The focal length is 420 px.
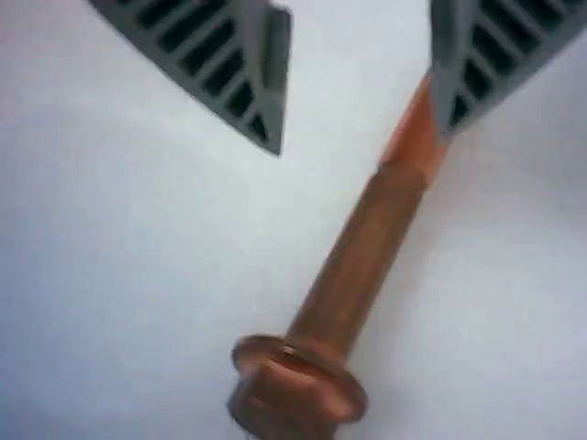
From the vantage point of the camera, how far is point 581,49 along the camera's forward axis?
13.7 centimetres

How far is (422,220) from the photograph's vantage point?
6.72 inches

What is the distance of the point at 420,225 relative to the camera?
0.563 ft

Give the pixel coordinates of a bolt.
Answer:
[358, 267]
